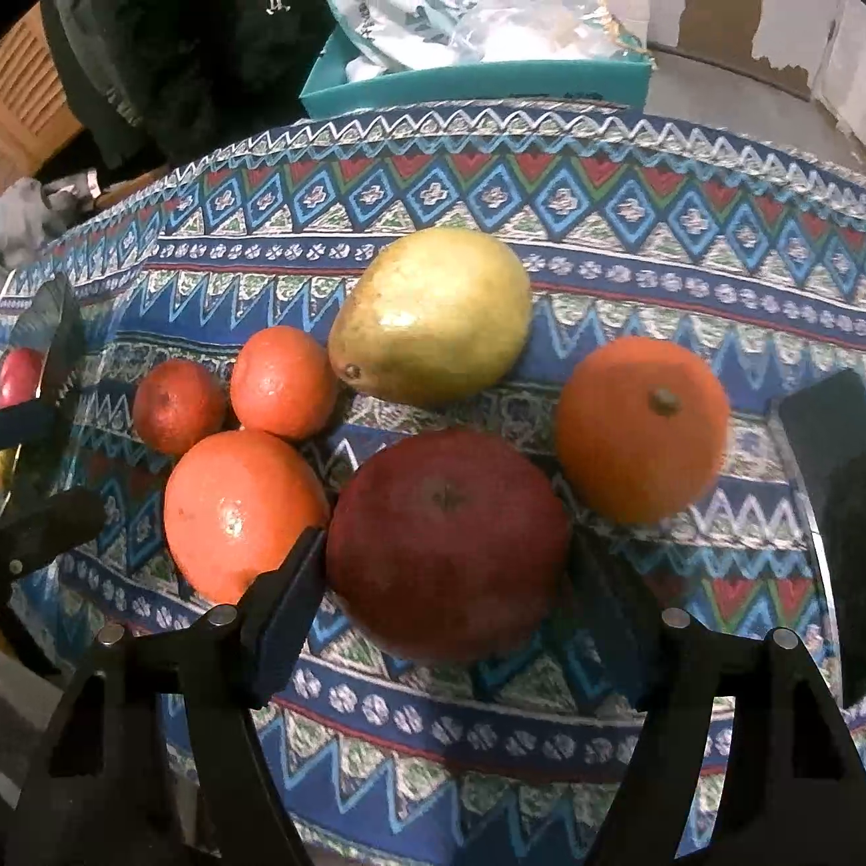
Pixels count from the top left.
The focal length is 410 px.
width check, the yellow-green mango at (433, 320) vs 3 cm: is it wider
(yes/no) yes
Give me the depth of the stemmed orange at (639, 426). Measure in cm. Somewhere near 10.9 cm.
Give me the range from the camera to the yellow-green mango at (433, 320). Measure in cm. The yellow-green mango at (433, 320) sits about 12.1 cm away.
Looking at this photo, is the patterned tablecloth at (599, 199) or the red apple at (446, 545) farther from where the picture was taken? The patterned tablecloth sits farther back.
